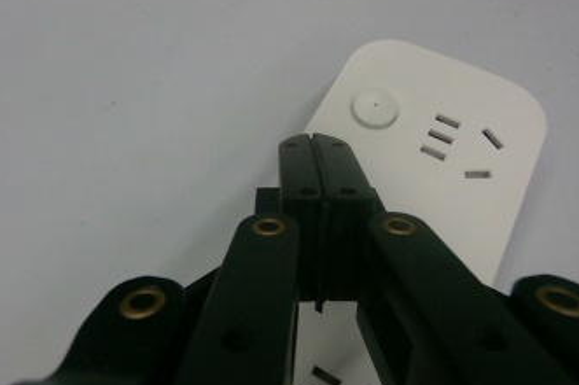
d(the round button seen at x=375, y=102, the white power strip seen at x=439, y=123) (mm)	22
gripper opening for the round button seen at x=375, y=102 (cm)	1.5
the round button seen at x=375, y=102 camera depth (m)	0.128
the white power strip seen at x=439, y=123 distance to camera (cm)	12.5
